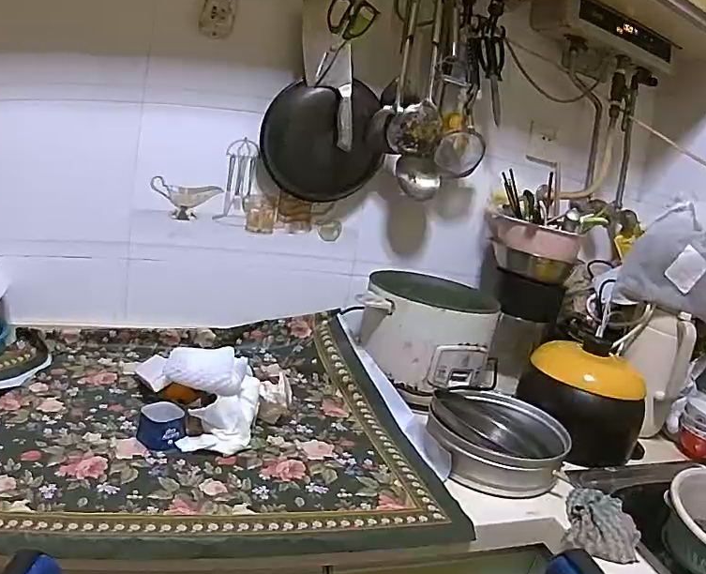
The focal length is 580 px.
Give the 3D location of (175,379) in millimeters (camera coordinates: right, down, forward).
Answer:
(-239, 121, 746)

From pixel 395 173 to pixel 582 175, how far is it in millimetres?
467

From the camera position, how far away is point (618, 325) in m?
1.092

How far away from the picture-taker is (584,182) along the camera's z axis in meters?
1.258

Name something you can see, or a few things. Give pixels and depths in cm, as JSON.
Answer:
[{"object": "floral mat", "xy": [78, 481], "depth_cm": 60.0}, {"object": "small blue cup", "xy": [162, 428], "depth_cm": 70.4}]

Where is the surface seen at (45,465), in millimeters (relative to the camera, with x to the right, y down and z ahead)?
(-378, 209, 612)

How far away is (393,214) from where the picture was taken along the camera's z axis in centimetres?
114.8

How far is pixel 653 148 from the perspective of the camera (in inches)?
50.04

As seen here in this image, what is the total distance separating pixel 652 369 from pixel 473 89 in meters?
0.616

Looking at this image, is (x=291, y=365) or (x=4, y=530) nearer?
(x=4, y=530)

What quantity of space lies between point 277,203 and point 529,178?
0.551 m

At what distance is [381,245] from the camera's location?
1.157 m

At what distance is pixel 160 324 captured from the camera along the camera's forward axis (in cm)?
105.1

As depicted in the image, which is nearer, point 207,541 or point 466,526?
point 207,541

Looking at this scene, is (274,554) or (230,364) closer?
(274,554)

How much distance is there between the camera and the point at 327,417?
889 millimetres

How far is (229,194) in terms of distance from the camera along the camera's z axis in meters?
1.033

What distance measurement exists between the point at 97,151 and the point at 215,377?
0.492 meters
